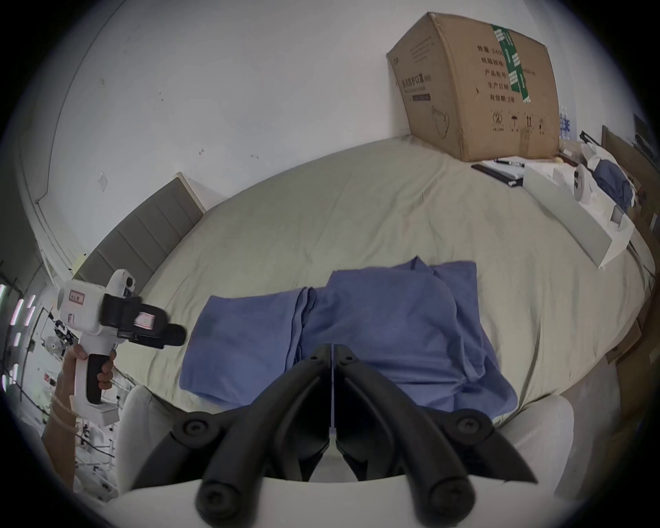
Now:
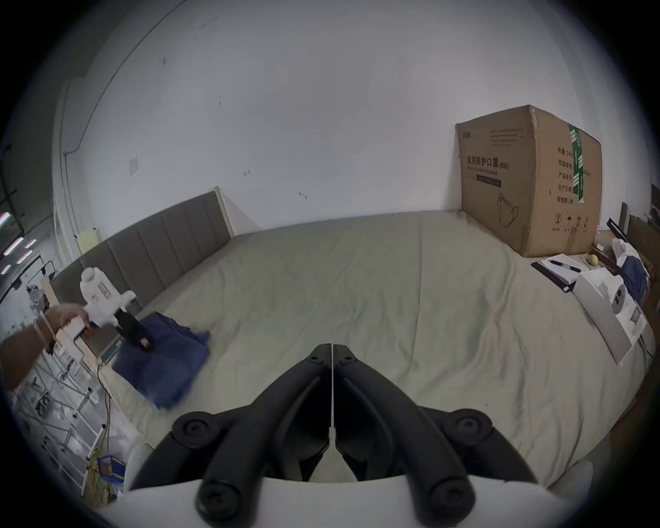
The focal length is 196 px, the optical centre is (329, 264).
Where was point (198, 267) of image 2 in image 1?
[178, 246]
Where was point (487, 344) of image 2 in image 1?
[388, 236]
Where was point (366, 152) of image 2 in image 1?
[301, 102]
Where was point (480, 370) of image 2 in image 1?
[373, 260]
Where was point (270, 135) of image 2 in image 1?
[213, 114]
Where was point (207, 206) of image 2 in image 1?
[174, 193]
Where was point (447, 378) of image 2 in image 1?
[336, 271]
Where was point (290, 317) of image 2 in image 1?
[231, 254]
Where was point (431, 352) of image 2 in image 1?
[327, 251]
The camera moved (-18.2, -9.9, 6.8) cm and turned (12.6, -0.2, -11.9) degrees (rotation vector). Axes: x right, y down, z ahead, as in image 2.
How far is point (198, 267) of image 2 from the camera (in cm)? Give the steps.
In image 1: (178, 246)
Lens distortion: too large to triangulate
Estimated depth ~ 87.6 cm
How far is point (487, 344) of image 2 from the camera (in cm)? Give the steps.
In image 1: (388, 236)
Lens distortion: too large to triangulate
Estimated depth ~ 25.8 cm
